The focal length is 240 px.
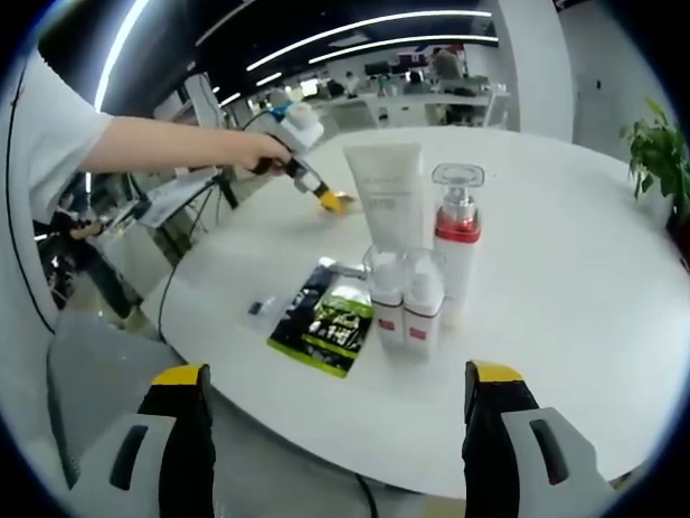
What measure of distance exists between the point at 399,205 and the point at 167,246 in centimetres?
198.9

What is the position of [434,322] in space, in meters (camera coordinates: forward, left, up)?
(0.172, -0.070, -0.049)

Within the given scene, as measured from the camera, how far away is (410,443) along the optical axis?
15.7 centimetres

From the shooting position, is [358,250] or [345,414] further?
[358,250]

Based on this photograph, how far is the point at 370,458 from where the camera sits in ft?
0.51

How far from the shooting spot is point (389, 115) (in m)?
2.04

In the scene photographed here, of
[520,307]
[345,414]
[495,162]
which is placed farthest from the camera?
[495,162]

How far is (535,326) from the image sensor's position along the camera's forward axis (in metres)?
0.20

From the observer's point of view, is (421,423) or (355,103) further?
(355,103)

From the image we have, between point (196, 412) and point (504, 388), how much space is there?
11.9 centimetres

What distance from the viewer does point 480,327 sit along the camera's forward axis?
0.23 m

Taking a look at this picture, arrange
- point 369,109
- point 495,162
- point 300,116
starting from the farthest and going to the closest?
point 369,109 > point 495,162 > point 300,116

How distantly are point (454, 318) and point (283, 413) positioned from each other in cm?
20.8

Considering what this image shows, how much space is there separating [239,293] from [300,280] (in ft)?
0.37

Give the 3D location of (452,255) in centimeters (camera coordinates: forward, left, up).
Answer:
(17.4, -8.4, 0.3)

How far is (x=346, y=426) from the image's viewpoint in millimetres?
184

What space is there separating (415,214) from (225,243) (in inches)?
19.17

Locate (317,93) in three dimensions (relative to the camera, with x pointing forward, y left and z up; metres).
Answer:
(4.149, 0.564, 3.535)

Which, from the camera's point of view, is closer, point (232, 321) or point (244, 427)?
point (244, 427)

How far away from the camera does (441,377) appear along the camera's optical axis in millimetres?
199

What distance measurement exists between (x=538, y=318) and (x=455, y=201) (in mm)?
191

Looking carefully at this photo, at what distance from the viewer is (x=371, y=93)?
155.47 inches

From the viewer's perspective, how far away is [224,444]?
18.0 centimetres
